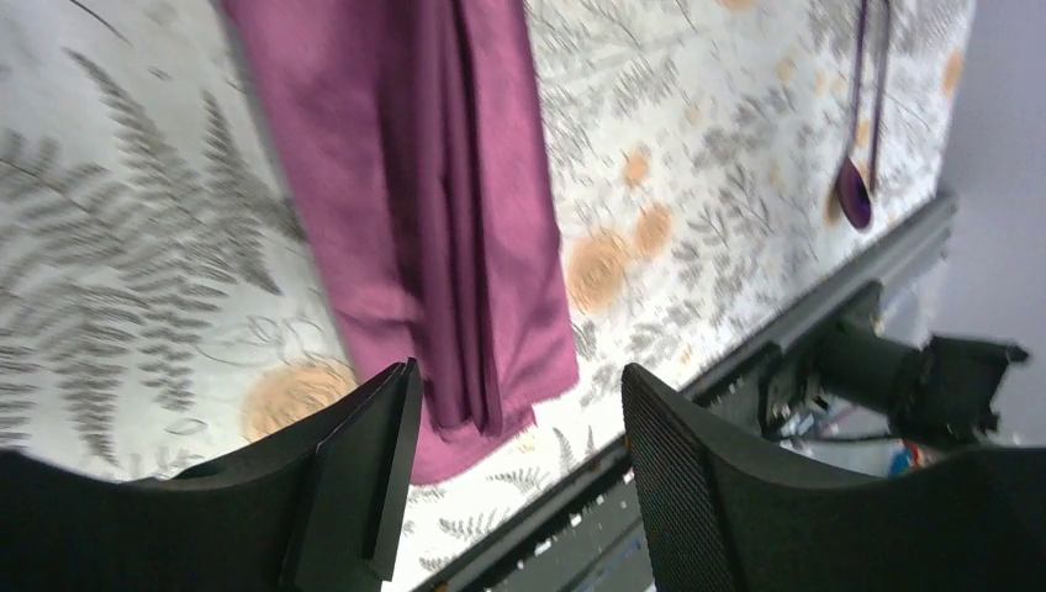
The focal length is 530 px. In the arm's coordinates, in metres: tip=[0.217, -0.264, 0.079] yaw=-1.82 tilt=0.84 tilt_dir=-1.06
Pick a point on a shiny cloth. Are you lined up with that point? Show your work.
Shiny cloth: at (397, 85)
Going straight down, the gripper lands at: (410, 308)
Error right in the picture: about 0.001 m
Error up in the picture: about 0.077 m
Picture right, in the arm's axes = (cos(yaw), sin(yaw)) = (cos(-1.82), sin(-1.82)) = (-0.247, -0.969)
Picture up, in the arm's axes = (-sin(yaw), cos(yaw)) = (0.969, -0.247)
Move = error right * picture right + error up * picture up = 0.001 * (-0.247, -0.969) + 0.077 * (0.969, -0.247) = (0.074, -0.020) m
New position = tip + move = (0.217, -0.264) + (0.074, -0.020) = (0.291, -0.284) m
Length of the move = sqrt(0.074^2 + (-0.020)^2) = 0.077 m
Lined up (within 0.02 m)? 0.077 >= 0.02, so no
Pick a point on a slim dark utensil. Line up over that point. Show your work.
Slim dark utensil: at (855, 191)
Going straight down, the gripper lands at: (410, 308)
Error right in the picture: about 0.371 m
Error up in the picture: about 0.016 m
Picture right, in the arm's axes = (cos(yaw), sin(yaw)) = (cos(-1.82), sin(-1.82)) = (-0.247, -0.969)
Picture up, in the arm's axes = (-sin(yaw), cos(yaw)) = (0.969, -0.247)
Move = error right * picture right + error up * picture up = 0.371 * (-0.247, -0.969) + 0.016 * (0.969, -0.247) = (-0.076, -0.363) m
New position = tip + move = (0.217, -0.264) + (-0.076, -0.363) = (0.141, -0.627) m
Length of the move = sqrt((-0.076)^2 + (-0.363)^2) = 0.371 m
Lined up to begin with (within 0.02 m)? 0.371 >= 0.02, so no
